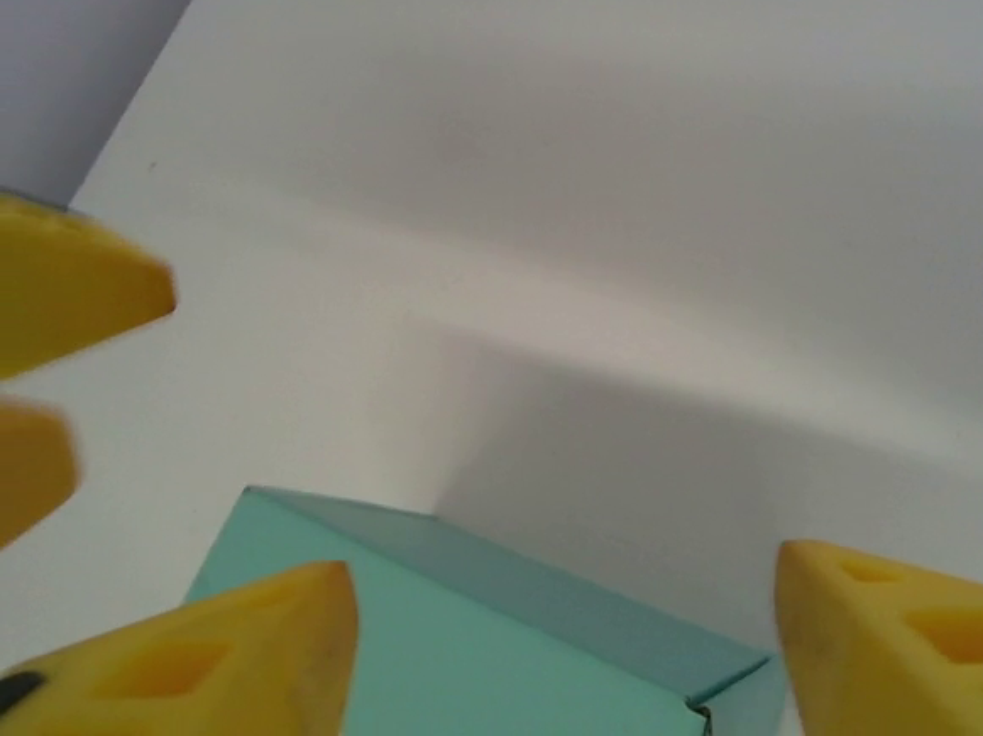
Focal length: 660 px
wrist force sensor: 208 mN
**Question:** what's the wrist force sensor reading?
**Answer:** 208 mN

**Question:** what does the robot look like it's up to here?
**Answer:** It seems to be lining up its fingers to pick up or place an item.

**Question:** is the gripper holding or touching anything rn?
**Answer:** Can't tell for sure, no clear grip

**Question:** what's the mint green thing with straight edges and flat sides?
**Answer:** It looks like a cardboard box.

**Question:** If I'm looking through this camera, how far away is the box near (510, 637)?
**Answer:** 15.6 centimeters

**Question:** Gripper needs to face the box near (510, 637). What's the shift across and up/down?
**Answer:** Left: 0.9 centimeters, down: 6.1 centimeters

